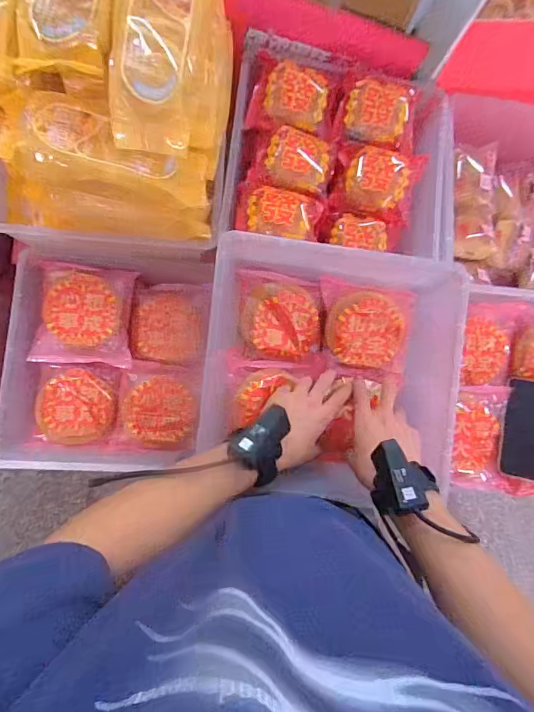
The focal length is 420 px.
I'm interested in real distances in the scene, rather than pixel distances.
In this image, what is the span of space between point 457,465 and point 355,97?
524 millimetres

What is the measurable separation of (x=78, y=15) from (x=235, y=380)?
424mm

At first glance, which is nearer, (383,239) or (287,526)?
(287,526)

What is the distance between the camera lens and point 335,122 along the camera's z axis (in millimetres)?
591

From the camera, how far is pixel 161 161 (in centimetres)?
46.2

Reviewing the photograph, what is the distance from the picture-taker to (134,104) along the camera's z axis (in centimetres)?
41.4

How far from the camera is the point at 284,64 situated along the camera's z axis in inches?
21.82

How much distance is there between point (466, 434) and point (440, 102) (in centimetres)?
47.1

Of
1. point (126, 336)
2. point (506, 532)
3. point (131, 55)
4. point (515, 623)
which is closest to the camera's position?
point (515, 623)

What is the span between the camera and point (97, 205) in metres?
0.494

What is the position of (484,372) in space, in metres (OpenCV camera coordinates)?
(0.327, 0.025, 0.631)

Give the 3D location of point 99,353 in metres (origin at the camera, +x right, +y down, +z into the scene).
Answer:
(-0.248, -0.003, 0.620)

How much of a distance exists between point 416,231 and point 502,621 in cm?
47.0

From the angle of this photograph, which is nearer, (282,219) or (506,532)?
(282,219)

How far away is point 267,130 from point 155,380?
0.390 metres

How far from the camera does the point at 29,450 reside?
0.594 m

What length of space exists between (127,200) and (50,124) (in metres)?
0.101

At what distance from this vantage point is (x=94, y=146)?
0.449m

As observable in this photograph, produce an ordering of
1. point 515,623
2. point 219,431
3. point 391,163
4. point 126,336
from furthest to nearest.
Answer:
point 126,336 > point 391,163 > point 219,431 > point 515,623

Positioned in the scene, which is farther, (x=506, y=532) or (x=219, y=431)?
(x=506, y=532)

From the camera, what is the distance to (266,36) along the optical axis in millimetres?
578

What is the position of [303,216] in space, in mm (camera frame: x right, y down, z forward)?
(46, -176, 529)

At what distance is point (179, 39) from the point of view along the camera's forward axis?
16.32 inches
